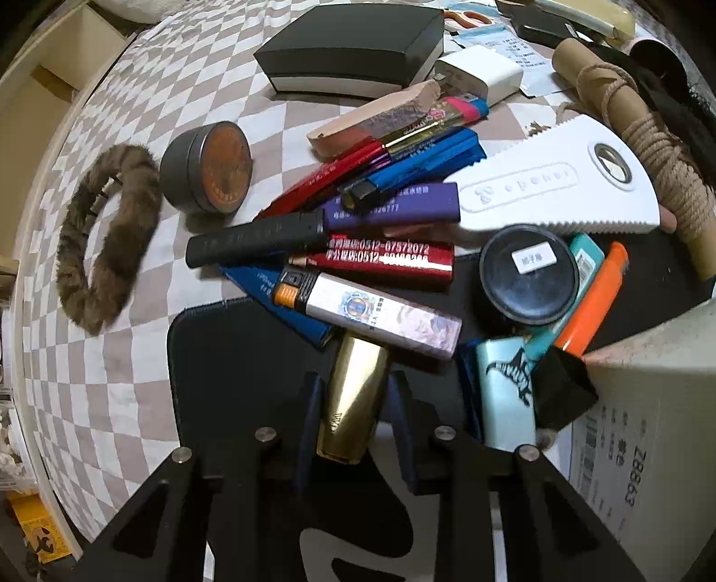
1. How far from the camera would you say the round tin at column 208, row 167 is?
[A] 11.8 cm
[B] 23.2 cm
[A] 11.8 cm
2. What distance is the black round lid at column 529, row 275 from the camera at?
[A] 31.2 cm
[B] 10.0 cm
[C] 17.7 cm
[D] 5.7 cm
[B] 10.0 cm
3. Please tell me the depth of the white serrated scraper at column 561, row 188 as seen from the camera.
[A] 11.0 cm
[B] 5.0 cm
[C] 2.3 cm
[A] 11.0 cm
4. Estimate how far from the lens the gold lighter at column 353, row 403 is.
[A] 7.3 cm
[B] 4.9 cm
[C] 10.7 cm
[C] 10.7 cm
5. Please report the distance between the lens and the spot at column 294, row 264.
[A] 25.7 cm
[B] 13.1 cm
[C] 98.8 cm
[D] 50.4 cm
[B] 13.1 cm
6. Distance from the spot at column 466, row 330 to the round tin at column 208, row 167?
[A] 3.1 cm
[B] 6.7 cm
[C] 14.8 cm
[C] 14.8 cm
